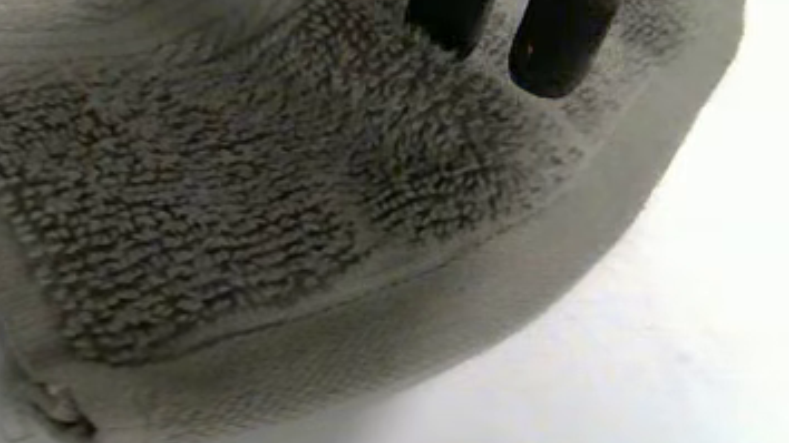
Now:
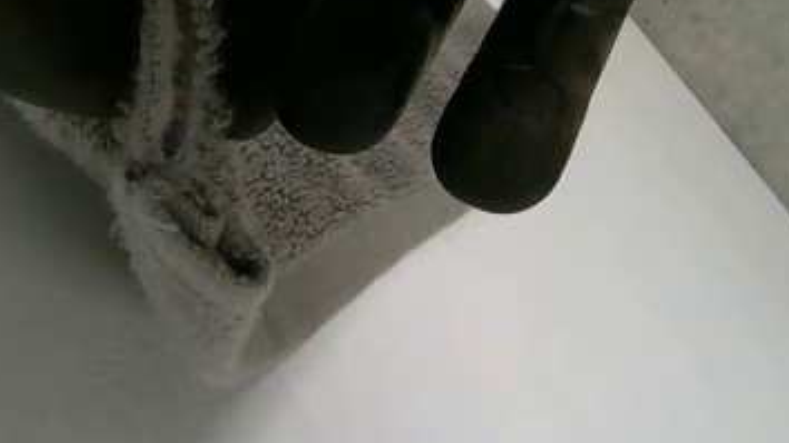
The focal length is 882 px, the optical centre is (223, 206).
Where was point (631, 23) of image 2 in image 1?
out of view
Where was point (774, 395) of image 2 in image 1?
out of view
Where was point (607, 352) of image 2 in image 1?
out of view
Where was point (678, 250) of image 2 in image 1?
out of view
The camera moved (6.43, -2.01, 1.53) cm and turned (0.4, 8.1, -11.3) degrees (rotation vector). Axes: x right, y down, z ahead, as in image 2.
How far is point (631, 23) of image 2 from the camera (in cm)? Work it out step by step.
Match in image 1: out of view, so can't triangulate
Depth by eye ≈ 63.0 cm
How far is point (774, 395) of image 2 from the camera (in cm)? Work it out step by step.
Match in image 1: out of view, so can't triangulate
Depth by eye ≈ 38.2 cm
